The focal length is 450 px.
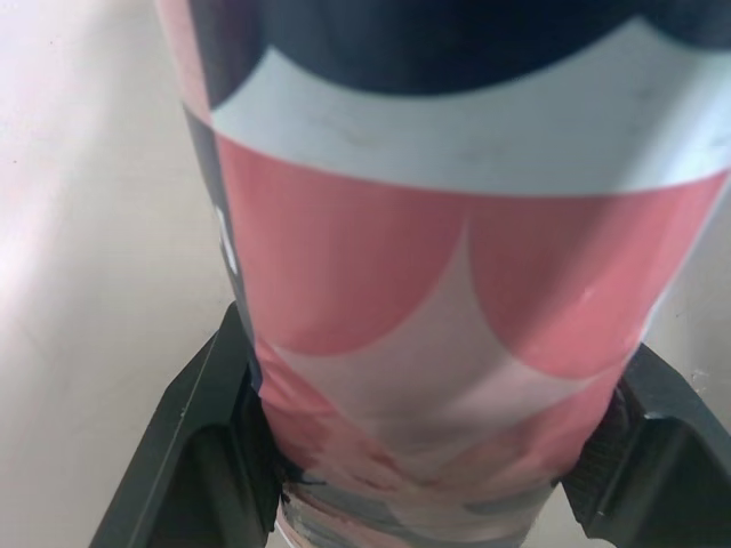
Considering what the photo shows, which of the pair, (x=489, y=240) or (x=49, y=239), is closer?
(x=489, y=240)

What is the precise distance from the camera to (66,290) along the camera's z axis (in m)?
0.127

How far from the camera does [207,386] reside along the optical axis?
0.062m

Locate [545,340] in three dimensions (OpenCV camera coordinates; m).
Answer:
(0.022, 0.009, 0.056)

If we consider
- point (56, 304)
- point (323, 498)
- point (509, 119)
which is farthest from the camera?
point (56, 304)

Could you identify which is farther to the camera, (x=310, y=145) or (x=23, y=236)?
(x=23, y=236)

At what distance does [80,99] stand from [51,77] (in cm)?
1.6

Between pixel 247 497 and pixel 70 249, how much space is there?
10.6 centimetres

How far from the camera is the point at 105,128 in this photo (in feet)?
0.479

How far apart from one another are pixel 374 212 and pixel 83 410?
0.108m

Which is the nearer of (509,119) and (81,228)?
(509,119)

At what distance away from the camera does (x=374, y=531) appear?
0.210ft

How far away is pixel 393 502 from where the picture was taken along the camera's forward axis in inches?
2.37

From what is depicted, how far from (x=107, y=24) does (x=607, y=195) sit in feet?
0.602

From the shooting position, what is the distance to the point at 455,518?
0.062 metres

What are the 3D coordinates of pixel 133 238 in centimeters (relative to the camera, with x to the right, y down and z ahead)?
(-7.0, -1.0, 13.2)

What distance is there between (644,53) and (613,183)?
0.48 inches

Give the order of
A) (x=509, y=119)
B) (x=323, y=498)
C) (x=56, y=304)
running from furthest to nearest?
1. (x=56, y=304)
2. (x=323, y=498)
3. (x=509, y=119)

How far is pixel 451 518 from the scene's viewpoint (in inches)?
2.43

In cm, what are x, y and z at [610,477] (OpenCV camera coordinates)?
(3.4, 2.9, 6.2)

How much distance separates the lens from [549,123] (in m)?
0.043

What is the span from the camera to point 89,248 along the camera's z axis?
13.1cm
